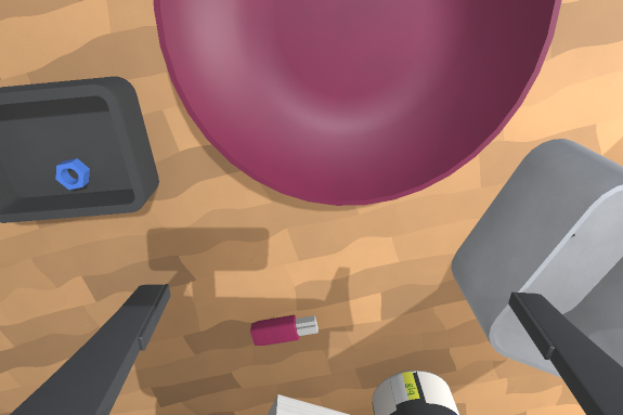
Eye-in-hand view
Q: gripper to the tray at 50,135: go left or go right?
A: Left
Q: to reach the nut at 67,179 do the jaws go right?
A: No
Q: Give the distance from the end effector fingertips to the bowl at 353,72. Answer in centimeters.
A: 16.3 cm
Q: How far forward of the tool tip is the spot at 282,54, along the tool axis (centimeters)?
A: 15.8 cm
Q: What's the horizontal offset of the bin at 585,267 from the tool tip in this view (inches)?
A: 7.3 in right
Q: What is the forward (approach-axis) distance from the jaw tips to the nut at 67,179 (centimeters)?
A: 15.2 cm
